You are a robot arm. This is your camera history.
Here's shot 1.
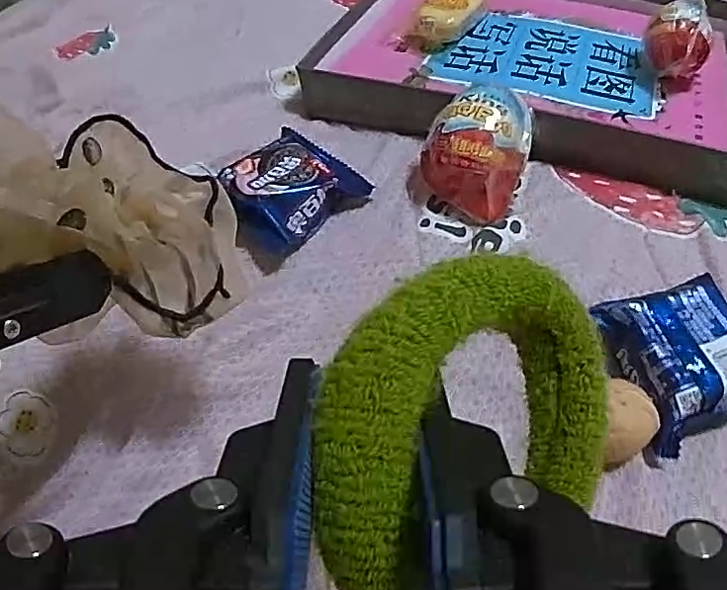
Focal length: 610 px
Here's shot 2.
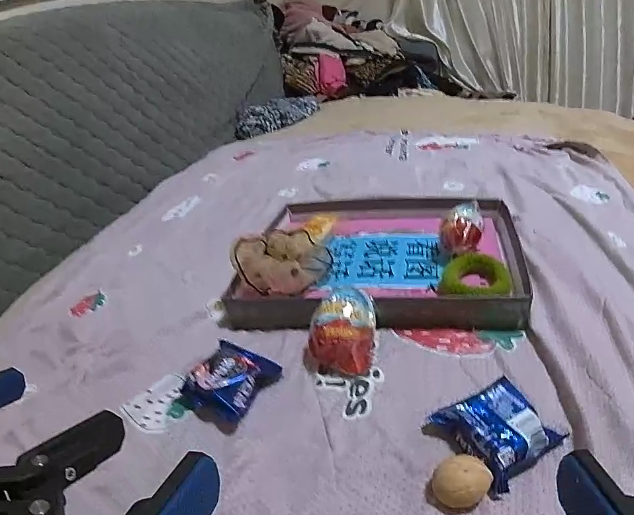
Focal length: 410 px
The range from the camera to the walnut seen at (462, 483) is 19 centimetres.
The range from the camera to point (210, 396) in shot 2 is 30 centimetres.
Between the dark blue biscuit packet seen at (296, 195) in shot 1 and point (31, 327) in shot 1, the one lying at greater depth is the dark blue biscuit packet seen at (296, 195) in shot 1.
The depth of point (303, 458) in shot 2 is 25 centimetres.
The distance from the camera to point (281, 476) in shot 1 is 8 centimetres.
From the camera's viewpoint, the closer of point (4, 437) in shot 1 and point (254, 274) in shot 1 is point (4, 437) in shot 1.
